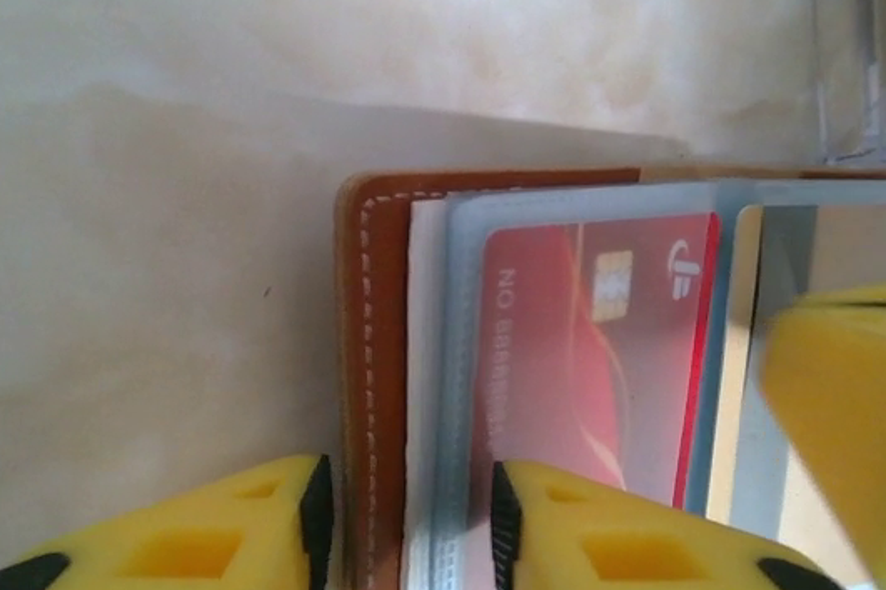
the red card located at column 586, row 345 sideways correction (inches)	1.0 to the right
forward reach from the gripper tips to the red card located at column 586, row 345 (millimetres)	15
